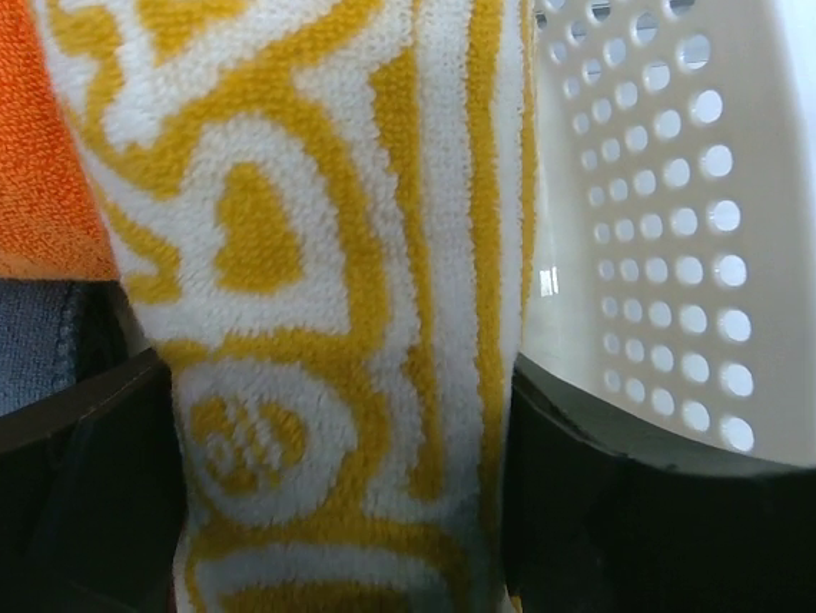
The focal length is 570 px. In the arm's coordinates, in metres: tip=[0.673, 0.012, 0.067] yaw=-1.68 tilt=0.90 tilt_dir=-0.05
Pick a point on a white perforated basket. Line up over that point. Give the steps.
White perforated basket: at (672, 308)
Spot straight below the gripper: (340, 340)
Error right in the picture ~ 0.081 m
Error up in the picture ~ 0.010 m
Picture right, in the arm's axes = (cos(yaw), sin(yaw)) = (cos(-1.68), sin(-1.68)) = (-0.109, -0.994)
Picture up, in the arm's axes = (-sin(yaw), cos(yaw)) = (0.994, -0.109)
Move = error right * picture right + error up * picture up = 0.081 * (-0.109, -0.994) + 0.010 * (0.994, -0.109) = (0.001, -0.082) m
Goal = tip + move = (0.673, 0.012) + (0.001, -0.082) = (0.674, -0.070) m
Distance to move = sqrt(0.001**2 + (-0.082)**2) = 0.082 m
Lined up before moving (within 0.02 m)? 0.082 >= 0.02, so no
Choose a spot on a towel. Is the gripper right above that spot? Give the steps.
Towel: at (297, 108)
Spot straight below the gripper: (340, 340)
Error right in the picture ~ 0.002 m
Error up in the picture ~ 0.038 m
Picture right, in the arm's axes = (cos(yaw), sin(yaw)) = (cos(-1.68), sin(-1.68)) = (-0.109, -0.994)
Picture up, in the arm's axes = (-sin(yaw), cos(yaw)) = (0.994, -0.109)
Move = error right * picture right + error up * picture up = 0.002 * (-0.109, -0.994) + 0.038 * (0.994, -0.109) = (0.038, -0.006) m
Goal = tip + move = (0.673, 0.012) + (0.038, -0.006) = (0.711, 0.006) m
Distance to move = sqrt(0.038**2 + (-0.006)**2) = 0.038 m
Lined up (within 0.02 m)? 0.038 >= 0.02, so no
